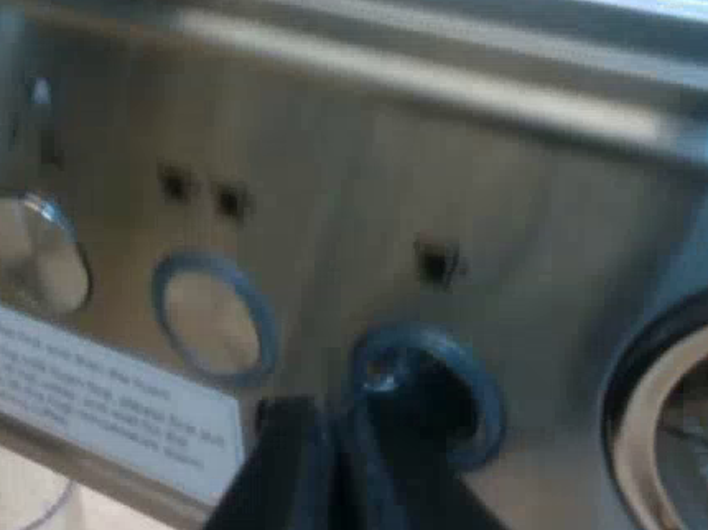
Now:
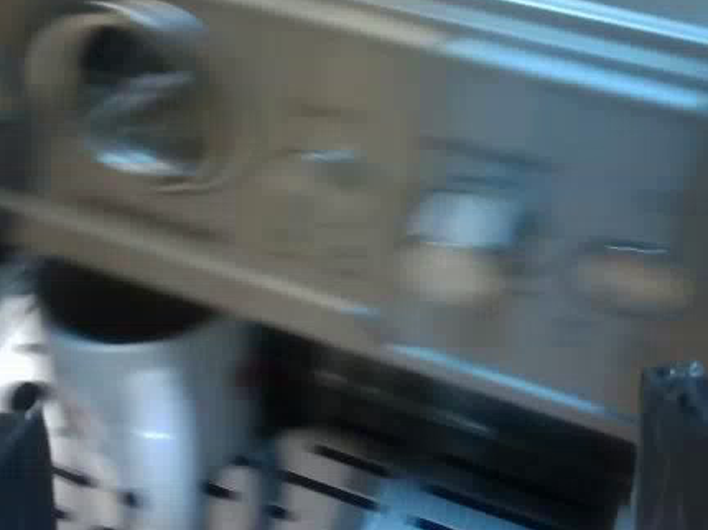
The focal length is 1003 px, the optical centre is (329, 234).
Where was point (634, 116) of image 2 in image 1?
out of view
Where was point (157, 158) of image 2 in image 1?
out of view
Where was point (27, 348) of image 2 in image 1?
out of view
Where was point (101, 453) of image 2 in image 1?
out of view
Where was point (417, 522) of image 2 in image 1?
out of view
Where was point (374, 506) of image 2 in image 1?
out of view
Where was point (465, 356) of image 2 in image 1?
out of view
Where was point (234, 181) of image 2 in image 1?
out of view
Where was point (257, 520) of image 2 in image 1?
out of view
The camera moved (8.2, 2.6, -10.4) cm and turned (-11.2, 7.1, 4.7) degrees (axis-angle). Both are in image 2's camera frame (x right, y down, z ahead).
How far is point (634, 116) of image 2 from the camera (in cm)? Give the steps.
Match in image 1: out of view, so can't triangulate
Depth ≈ 16.9 cm
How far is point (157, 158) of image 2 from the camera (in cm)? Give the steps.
Match in image 1: out of view, so can't triangulate
Depth ≈ 21.8 cm
